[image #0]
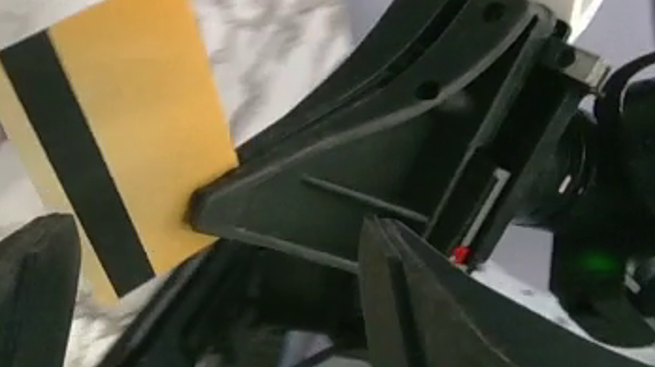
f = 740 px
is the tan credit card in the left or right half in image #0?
left
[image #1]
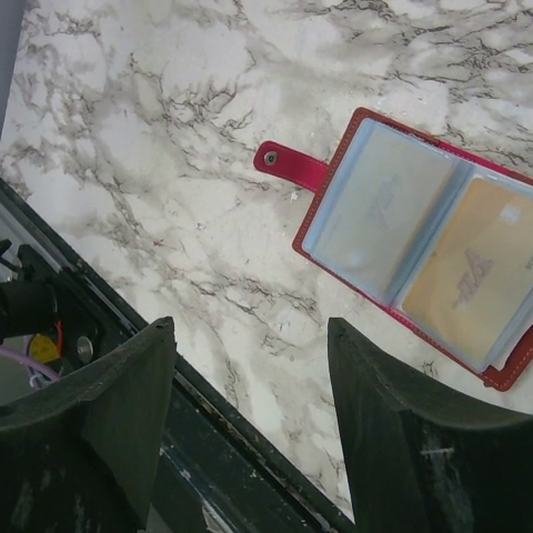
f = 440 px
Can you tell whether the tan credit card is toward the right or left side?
right
